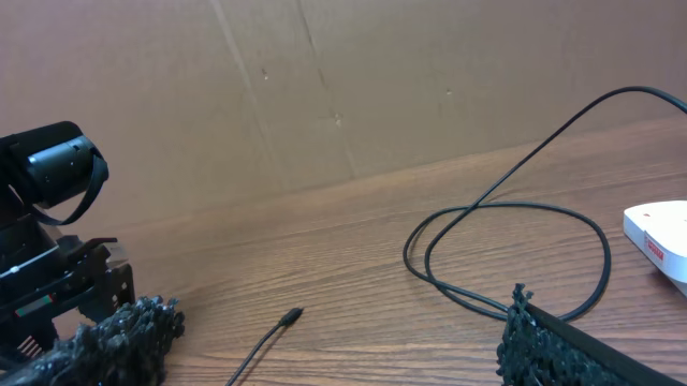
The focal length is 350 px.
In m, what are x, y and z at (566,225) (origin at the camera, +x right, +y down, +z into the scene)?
(0.241, 0.037, 0.369)

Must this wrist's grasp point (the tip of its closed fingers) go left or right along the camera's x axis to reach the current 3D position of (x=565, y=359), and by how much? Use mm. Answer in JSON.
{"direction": "right", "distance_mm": 47}

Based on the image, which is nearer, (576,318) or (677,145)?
(576,318)

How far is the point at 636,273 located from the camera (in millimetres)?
291

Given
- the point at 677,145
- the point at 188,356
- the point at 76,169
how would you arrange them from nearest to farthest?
the point at 76,169, the point at 188,356, the point at 677,145

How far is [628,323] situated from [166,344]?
0.314 metres

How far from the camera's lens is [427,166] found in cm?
60.9

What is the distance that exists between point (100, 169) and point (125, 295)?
0.126 meters

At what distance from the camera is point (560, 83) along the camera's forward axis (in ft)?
1.718

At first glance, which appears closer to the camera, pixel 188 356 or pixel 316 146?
pixel 188 356

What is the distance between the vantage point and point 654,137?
46.6 centimetres

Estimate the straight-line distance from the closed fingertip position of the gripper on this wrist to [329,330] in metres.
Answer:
0.272

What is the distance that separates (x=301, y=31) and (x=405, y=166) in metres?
0.291

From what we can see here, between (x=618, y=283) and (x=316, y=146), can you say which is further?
(x=316, y=146)

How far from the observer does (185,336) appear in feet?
1.338

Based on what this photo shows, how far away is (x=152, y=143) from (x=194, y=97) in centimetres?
15.4

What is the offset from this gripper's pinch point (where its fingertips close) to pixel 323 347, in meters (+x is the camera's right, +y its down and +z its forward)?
(-0.016, 0.114, 0.234)

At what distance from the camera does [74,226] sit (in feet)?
2.908

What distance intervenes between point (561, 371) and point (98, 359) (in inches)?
3.72

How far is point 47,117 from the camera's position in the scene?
750mm

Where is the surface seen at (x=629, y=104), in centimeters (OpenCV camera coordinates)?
(43.5, -13.0, 51.8)

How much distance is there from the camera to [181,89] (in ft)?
2.154

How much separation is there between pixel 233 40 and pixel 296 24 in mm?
118

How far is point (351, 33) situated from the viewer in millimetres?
554

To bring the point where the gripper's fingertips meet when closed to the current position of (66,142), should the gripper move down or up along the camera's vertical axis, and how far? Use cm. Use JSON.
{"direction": "up", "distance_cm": 8.1}

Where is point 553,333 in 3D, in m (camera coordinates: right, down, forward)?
(0.046, 0.031, 0.075)

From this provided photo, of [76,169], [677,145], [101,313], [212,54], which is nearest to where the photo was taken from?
[101,313]
